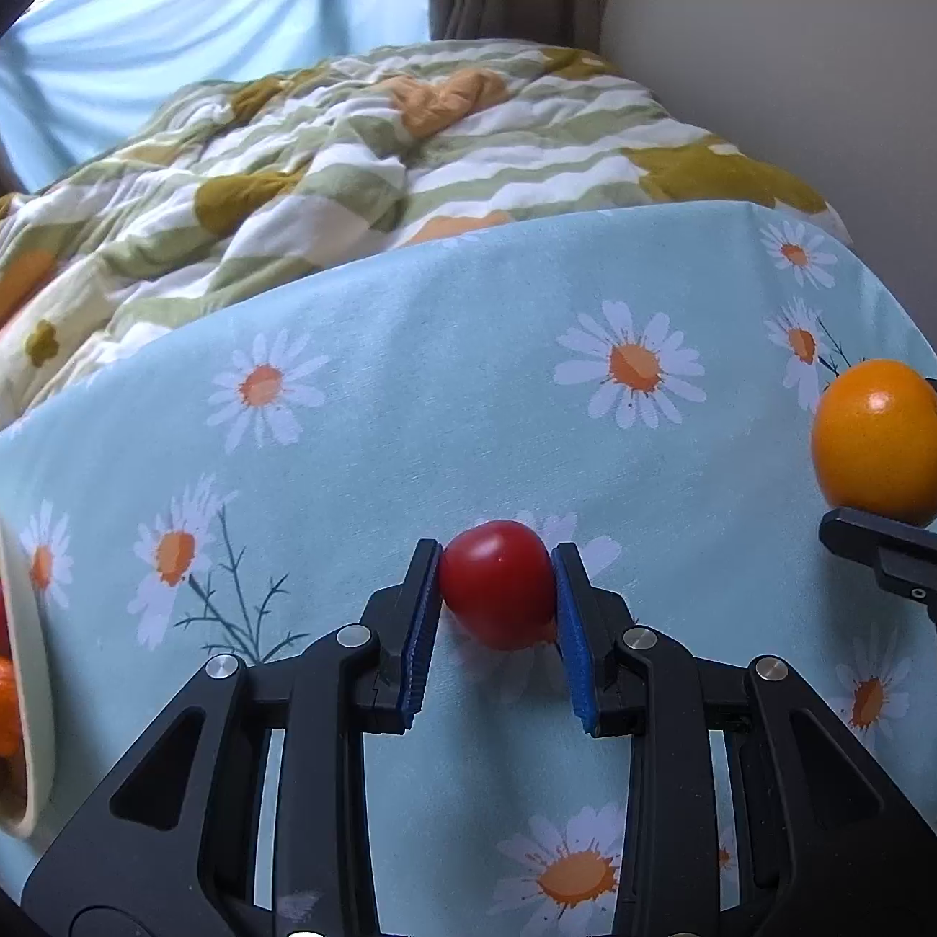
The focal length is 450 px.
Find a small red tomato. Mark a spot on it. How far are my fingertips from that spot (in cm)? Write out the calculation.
Where the fingertips would meet: pixel (497, 556), depth ≈ 13.1 cm
Small red tomato: pixel (494, 571), depth ≈ 10.1 cm
Ahead = object depth - fingertip depth = 10.1 - 13.1 = -3.0 cm
Right of the fingertips ≈ -0.1 cm
Down from the fingertips ≈ -0.4 cm
Straight-line distance = √(ahead² + right² + down²) = √((-3.0)² + (-0.1)² + (-0.4)²) = 3.0 cm
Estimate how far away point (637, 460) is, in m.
0.151
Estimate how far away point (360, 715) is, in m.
0.064
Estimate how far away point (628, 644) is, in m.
0.075
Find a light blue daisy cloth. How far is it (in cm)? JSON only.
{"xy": [615, 382], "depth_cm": 16.3}
